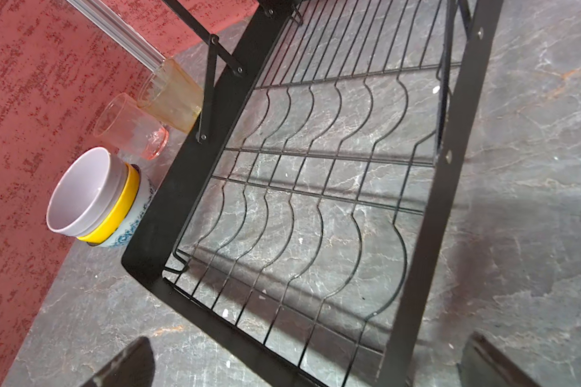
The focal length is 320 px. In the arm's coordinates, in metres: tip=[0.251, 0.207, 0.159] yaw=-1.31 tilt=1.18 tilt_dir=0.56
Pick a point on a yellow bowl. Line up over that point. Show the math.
Yellow bowl: pixel (116, 215)
Going straight down, the gripper lands at: (439, 386)
Gap right in the image ≈ -0.329 m
Gap up in the image ≈ 0.182 m
Image right, in the arm's axes = (cos(yaw), sin(yaw)) = (cos(-1.31), sin(-1.31)) = (0.258, -0.966)
Image up, in the arm's axes = (-sin(yaw), cos(yaw)) = (0.966, 0.258)
Move = gap right × image right + gap up × image up = -0.329 × (0.258, -0.966) + 0.182 × (0.966, 0.258) = (0.091, 0.365) m
Target = tip + move = (0.251, 0.207) + (0.091, 0.365) = (0.342, 0.572) m
Distance to move = √(0.091² + 0.365²) = 0.376 m
Lined up before the move (within 0.02 m)? 0.376 ≥ 0.02, so no
